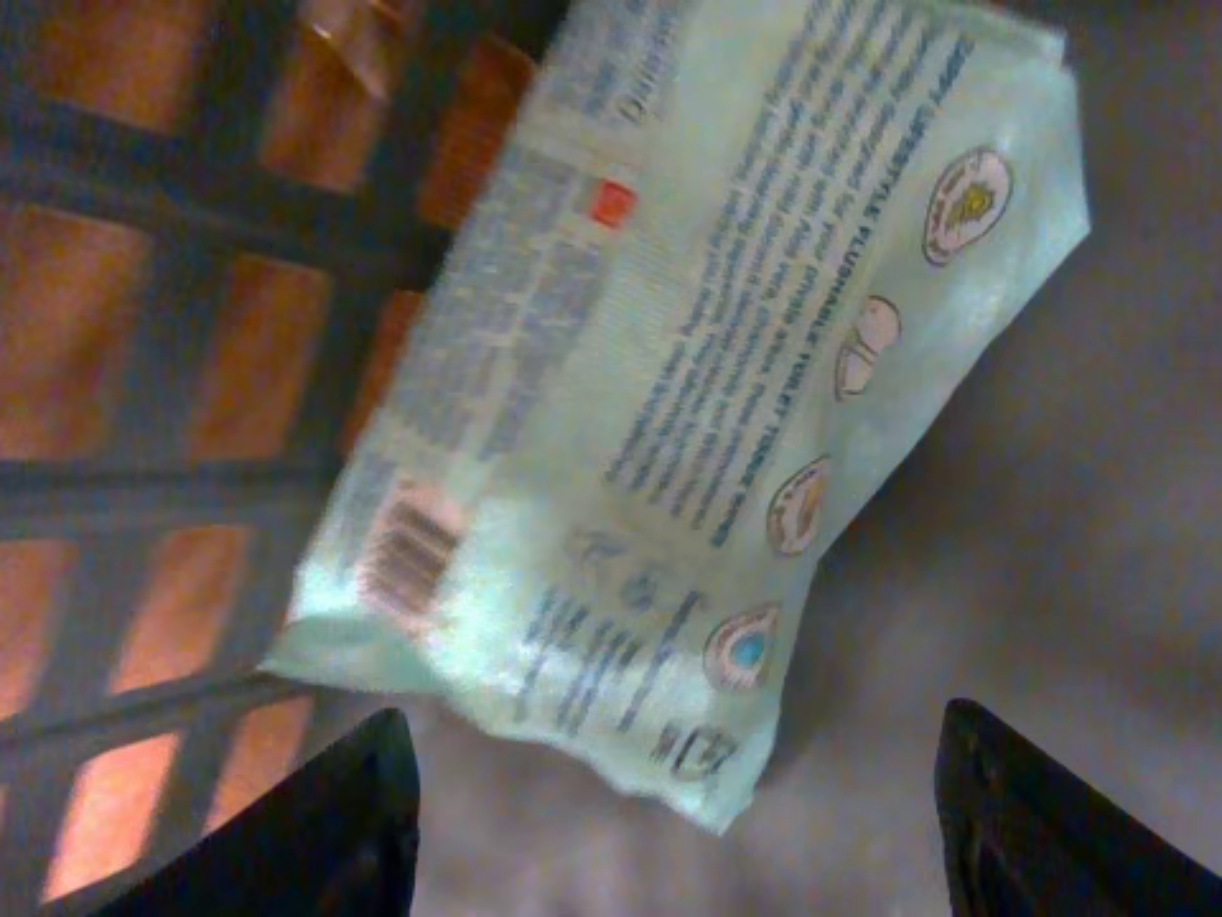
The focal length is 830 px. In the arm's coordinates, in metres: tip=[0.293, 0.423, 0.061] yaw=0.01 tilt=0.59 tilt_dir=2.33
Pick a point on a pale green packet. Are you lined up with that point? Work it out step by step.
Pale green packet: pixel (706, 383)
Going straight down, the gripper lands at: (703, 727)
Gap right in the picture: about 0.002 m
Gap up in the picture: about 0.043 m
Picture right, in the arm's axes = (cos(yaw), sin(yaw)) = (cos(0.01), sin(0.01)) = (1.000, 0.010)
Picture up, in the arm's axes = (-sin(yaw), cos(yaw)) = (-0.010, 1.000)
Move = gap right * picture right + gap up * picture up = 0.002 * (1.000, 0.010) + 0.043 * (-0.010, 1.000) = (0.002, 0.043) m
Goal = tip + move = (0.293, 0.423) + (0.002, 0.043) = (0.295, 0.466) m
Length of the move = sqrt(0.002^2 + 0.043^2) = 0.043 m
Lined up (within 0.02 m)? 0.043 >= 0.02, so no
